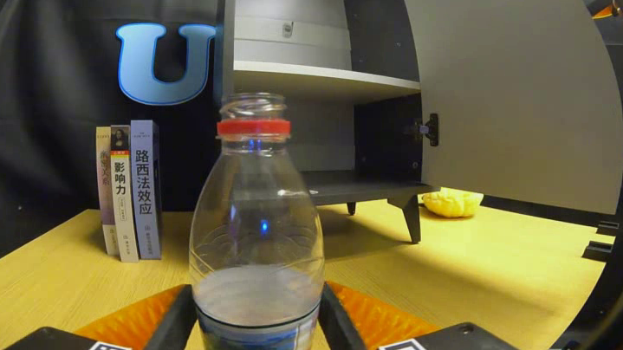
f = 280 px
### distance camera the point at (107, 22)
54 centimetres.

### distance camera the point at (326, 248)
50 centimetres.

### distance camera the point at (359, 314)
11 centimetres.

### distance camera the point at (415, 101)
49 centimetres.

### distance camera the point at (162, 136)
68 centimetres.

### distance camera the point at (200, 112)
72 centimetres.

